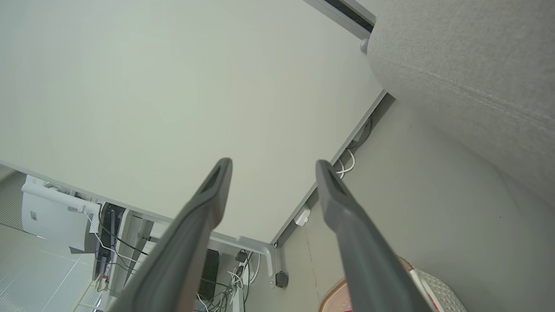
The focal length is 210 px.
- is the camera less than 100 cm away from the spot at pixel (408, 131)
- yes
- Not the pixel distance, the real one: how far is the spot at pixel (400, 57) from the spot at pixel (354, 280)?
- I'd say 33.3 cm.
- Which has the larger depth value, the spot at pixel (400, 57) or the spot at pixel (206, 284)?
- the spot at pixel (206, 284)
